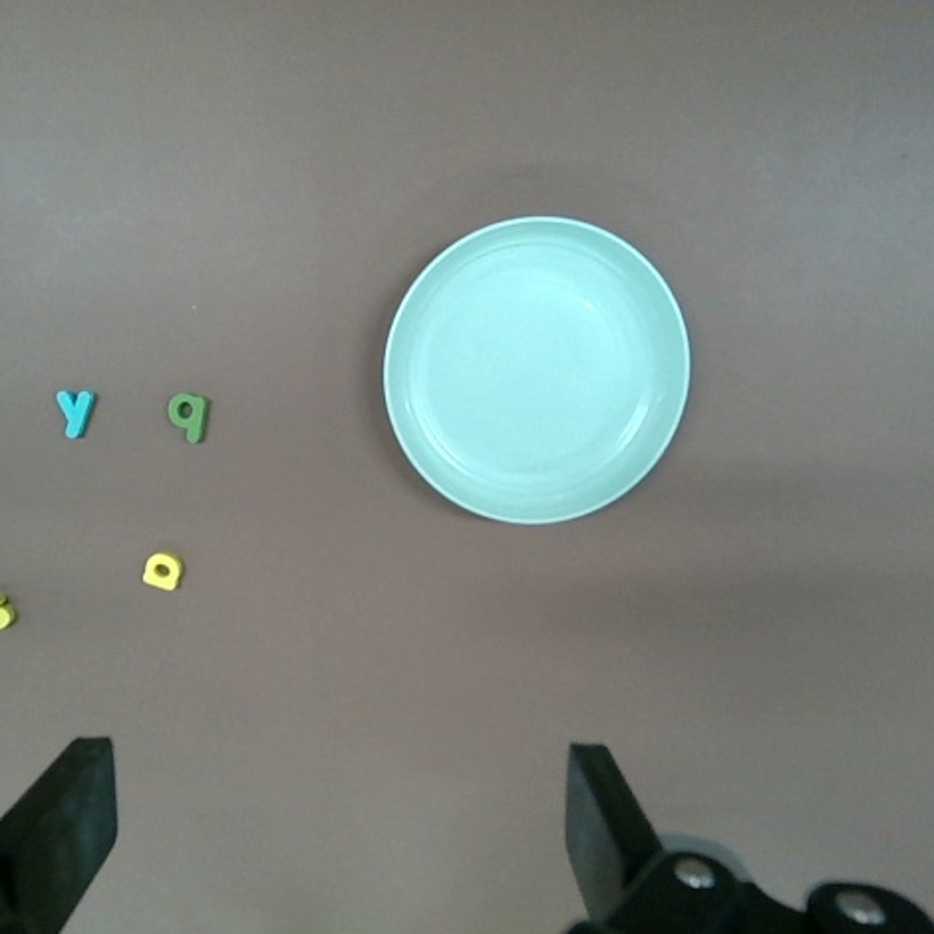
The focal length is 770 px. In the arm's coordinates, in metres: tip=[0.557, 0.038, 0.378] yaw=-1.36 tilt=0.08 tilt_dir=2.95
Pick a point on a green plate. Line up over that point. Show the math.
Green plate: pixel (537, 370)
Spot straight below the gripper: (394, 463)
Gap right in the picture: about 0.097 m
Gap up in the picture: about 0.064 m
Picture right, in the arm's axes = (cos(yaw), sin(yaw)) = (cos(-1.36), sin(-1.36)) = (0.209, -0.978)
Picture up, in the arm's axes = (-sin(yaw), cos(yaw)) = (0.978, 0.209)
Move = gap right * picture right + gap up * picture up = 0.097 * (0.209, -0.978) + 0.064 * (0.978, 0.209) = (0.083, -0.081) m
New position = tip + move = (0.557, 0.038) + (0.083, -0.081) = (0.640, -0.043) m
Length of the move = sqrt(0.083^2 + (-0.081)^2) = 0.116 m
Lined up before the move (within 0.02 m)? 0.116 >= 0.02, so no
